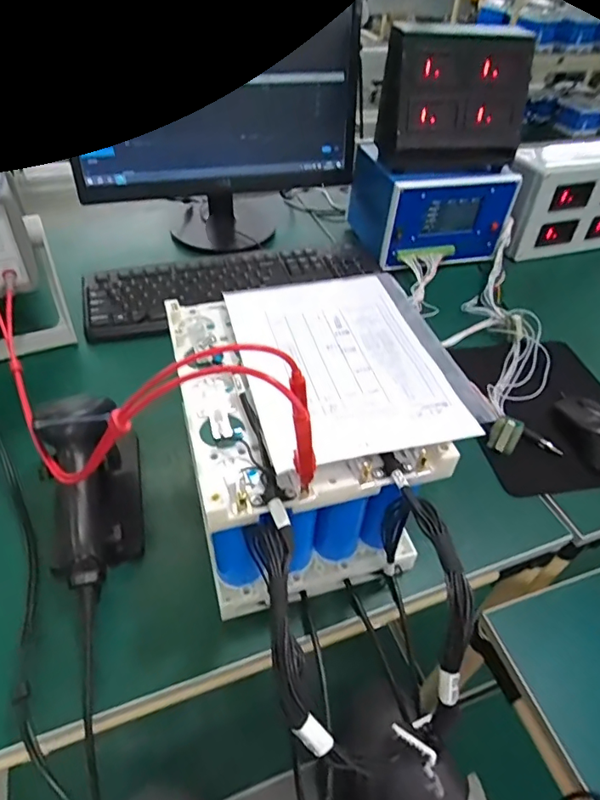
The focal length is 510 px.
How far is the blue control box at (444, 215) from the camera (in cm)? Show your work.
Edge pixels: (348, 203), (514, 202)
Actual size ≈ 26.7 cm
Size in the image = √((514 - 348)² + (203 - 202)²) = 166 px
Distance = focal length · actual size / size in the image = 510 · 26.7 / 166 = 82.0 cm
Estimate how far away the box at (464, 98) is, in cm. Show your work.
Edge pixels: (380, 98), (527, 98)
Actual size ≈ 20.1 cm
Size in the image = 527 - 380 = 147 px
Distance = focal length · actual size / size in the image = 510 · 20.1 / 147 = 69.7 cm
